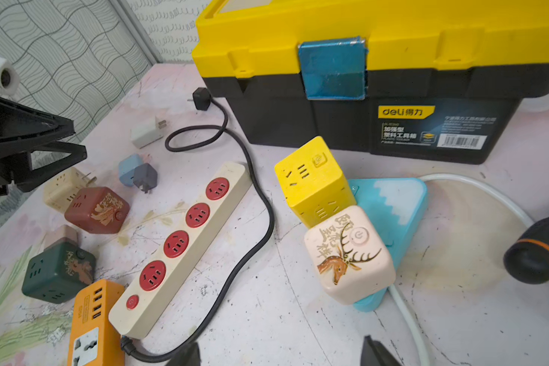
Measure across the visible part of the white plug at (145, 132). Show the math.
True size ≈ 8.1 cm
Edges: (131, 140), (166, 121)
Size in the image = sqrt((166 - 131)^2 + (140 - 121)^2) = 40 px
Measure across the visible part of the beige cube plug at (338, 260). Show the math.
True size ≈ 5.5 cm
Edges: (316, 272), (381, 239)
Size in the image = sqrt((381 - 316)^2 + (272 - 239)^2) = 73 px
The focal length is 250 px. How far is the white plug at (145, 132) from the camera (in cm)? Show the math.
Distance = focal length * true size / size in the image = 250 * 8.1 / 40 = 50.6 cm
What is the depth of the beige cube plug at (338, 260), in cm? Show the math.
Distance = focal length * true size / size in the image = 250 * 5.5 / 73 = 18.8 cm
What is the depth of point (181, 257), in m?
0.321
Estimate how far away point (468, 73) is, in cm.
21.2
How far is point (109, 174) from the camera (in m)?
0.514
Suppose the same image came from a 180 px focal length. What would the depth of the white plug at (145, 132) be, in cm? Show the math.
Distance = focal length * true size / size in the image = 180 * 8.1 / 40 = 36.5 cm
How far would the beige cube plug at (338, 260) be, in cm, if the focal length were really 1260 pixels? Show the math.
Distance = focal length * true size / size in the image = 1260 * 5.5 / 73 = 94.9 cm
